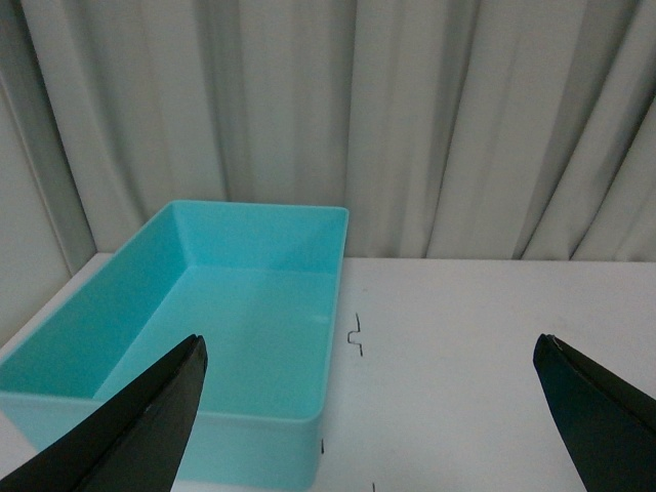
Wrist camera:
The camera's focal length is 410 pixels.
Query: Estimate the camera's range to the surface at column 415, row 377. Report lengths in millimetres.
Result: 416
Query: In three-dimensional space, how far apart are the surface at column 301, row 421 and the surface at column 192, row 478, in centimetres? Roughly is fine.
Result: 14
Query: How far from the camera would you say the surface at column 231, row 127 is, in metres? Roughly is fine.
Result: 0.49
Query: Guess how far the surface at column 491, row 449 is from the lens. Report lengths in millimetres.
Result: 351
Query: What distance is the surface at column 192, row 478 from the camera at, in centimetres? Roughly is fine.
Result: 33
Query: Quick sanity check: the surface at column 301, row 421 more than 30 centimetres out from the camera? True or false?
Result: False.
